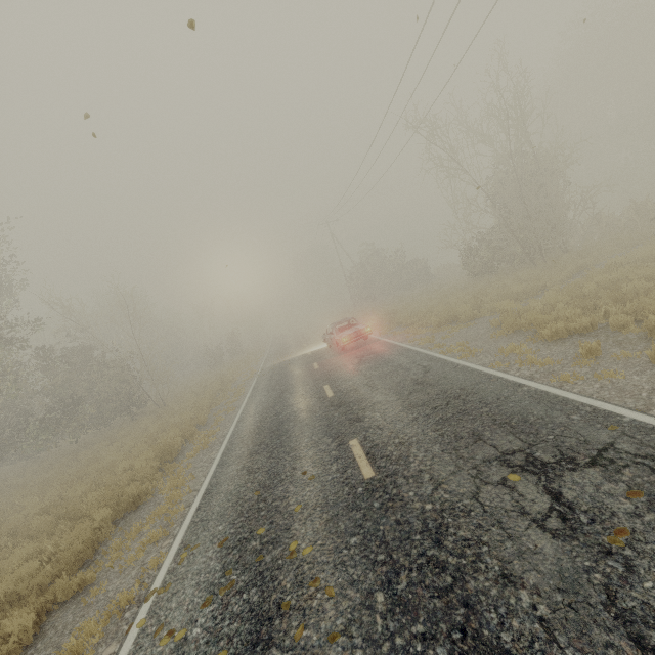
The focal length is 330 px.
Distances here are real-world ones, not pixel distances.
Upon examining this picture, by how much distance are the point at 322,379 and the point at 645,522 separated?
10215 millimetres

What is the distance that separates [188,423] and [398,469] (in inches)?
442

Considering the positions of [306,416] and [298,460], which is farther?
[306,416]

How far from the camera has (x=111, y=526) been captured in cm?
777

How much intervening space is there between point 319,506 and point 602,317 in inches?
340

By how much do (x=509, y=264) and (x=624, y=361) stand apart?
19.3m

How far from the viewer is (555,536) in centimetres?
317

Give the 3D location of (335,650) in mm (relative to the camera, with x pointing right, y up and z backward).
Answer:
(69, -2906, -2947)

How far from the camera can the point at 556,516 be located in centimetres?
338

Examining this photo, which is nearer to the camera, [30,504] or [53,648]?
[53,648]

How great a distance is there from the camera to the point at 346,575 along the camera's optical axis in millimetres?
3658

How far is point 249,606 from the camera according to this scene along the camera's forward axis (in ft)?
12.5

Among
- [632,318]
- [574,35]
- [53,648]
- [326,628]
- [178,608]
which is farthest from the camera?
[574,35]

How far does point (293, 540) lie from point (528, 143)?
22463 mm

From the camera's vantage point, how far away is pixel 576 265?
1539cm

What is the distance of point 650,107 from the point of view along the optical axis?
2983 centimetres

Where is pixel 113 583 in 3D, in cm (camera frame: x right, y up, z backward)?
(-375, -448, -573)

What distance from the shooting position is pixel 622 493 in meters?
3.36

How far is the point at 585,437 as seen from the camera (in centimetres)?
436

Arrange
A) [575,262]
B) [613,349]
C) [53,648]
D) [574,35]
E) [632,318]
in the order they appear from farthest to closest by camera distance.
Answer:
[574,35], [575,262], [632,318], [613,349], [53,648]

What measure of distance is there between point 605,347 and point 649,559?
221 inches

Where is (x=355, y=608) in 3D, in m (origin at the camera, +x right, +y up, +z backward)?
(0.28, -2.79, -3.25)

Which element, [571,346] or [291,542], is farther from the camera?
[571,346]
